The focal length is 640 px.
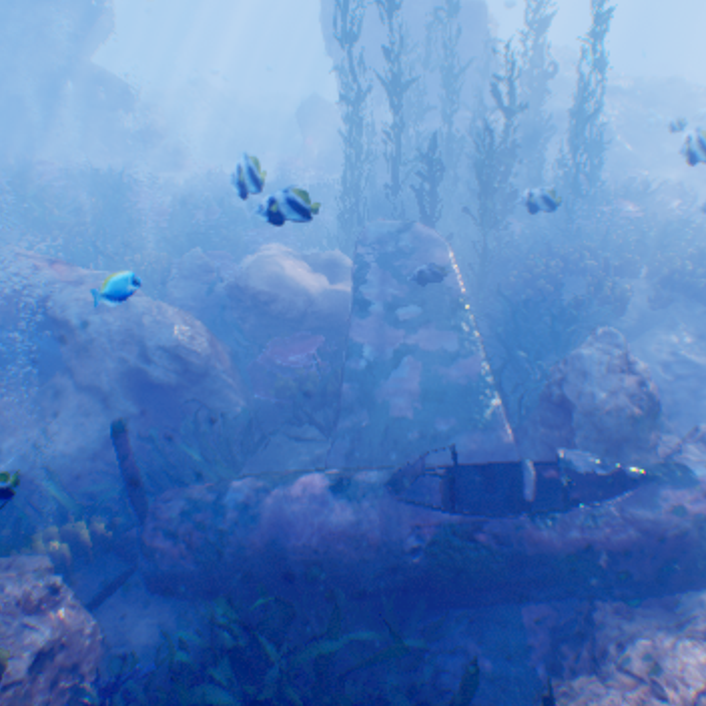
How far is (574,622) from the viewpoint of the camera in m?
7.43

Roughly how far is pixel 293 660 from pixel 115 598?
2.93 metres

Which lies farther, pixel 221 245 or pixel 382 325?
pixel 221 245

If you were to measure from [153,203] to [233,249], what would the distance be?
354 centimetres

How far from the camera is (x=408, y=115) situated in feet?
65.0

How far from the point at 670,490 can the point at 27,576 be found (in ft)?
21.2

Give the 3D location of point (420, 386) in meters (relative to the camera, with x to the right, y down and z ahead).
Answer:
(1.02, 0.43, 9.95)

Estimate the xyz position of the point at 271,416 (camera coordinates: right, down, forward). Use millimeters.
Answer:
(-1401, 998, 11335)

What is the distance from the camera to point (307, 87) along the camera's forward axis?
5959cm

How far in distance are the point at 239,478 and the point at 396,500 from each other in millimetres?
1990

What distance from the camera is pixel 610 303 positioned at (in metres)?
13.9

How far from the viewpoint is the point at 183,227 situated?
66.2 ft

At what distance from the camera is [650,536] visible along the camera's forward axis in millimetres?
6527

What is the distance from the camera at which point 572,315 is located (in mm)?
12445

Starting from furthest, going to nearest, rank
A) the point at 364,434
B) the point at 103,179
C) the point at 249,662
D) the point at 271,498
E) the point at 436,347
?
the point at 103,179 → the point at 436,347 → the point at 364,434 → the point at 271,498 → the point at 249,662

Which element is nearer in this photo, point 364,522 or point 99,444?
point 364,522

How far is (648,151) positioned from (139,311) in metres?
24.0

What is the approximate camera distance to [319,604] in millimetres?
7512

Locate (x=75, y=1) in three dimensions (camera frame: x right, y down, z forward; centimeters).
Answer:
(-1201, -1524, 2579)

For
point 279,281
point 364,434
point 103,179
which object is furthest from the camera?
point 103,179

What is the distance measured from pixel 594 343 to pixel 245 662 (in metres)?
5.49

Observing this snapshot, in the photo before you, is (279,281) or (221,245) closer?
(279,281)

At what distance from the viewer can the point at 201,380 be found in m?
11.1
